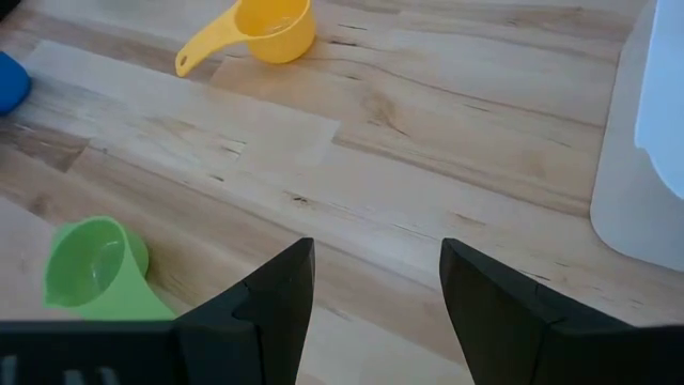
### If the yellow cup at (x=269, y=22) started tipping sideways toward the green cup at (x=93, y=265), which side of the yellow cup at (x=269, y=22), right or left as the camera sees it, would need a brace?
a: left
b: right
a

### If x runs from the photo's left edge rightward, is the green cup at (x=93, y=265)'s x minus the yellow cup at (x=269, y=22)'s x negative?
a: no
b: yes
b

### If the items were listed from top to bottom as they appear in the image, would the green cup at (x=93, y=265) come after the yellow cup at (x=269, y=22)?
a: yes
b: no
a

